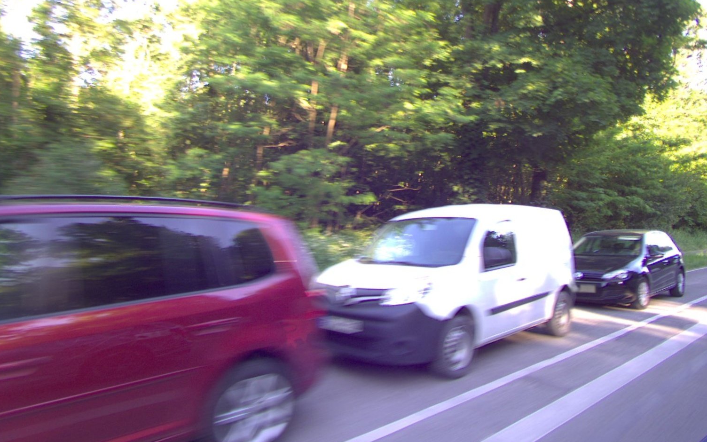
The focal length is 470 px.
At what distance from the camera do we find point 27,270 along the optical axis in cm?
222

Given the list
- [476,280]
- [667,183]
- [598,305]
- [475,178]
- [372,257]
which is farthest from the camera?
[667,183]

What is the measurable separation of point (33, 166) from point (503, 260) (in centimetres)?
946

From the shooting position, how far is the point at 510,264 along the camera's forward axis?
18.2 ft

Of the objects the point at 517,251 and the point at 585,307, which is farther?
the point at 585,307

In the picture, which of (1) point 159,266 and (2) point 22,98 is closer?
(1) point 159,266

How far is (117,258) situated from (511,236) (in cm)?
481

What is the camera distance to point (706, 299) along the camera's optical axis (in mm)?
9956

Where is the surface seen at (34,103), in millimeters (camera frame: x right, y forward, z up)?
(-7944, 11200, 2809)

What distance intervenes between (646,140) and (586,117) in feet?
57.7

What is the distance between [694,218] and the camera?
38.8m

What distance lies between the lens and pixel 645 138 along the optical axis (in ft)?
91.9

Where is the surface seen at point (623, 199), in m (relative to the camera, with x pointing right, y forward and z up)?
(14.97, 26.84, 1.14)

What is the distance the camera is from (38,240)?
89.0 inches

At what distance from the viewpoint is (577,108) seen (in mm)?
15995

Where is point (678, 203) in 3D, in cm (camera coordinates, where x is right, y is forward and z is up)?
(2106, 3150, 110)

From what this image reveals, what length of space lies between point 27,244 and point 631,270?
941 cm

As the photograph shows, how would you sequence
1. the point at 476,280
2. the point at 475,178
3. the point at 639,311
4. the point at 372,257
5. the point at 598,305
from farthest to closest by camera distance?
the point at 475,178 > the point at 598,305 > the point at 639,311 > the point at 372,257 > the point at 476,280

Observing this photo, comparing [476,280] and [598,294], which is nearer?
[476,280]

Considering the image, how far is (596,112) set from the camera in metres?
13.6

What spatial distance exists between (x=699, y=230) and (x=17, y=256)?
48646mm

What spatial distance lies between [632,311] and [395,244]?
17.2 ft

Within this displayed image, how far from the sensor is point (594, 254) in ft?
31.4
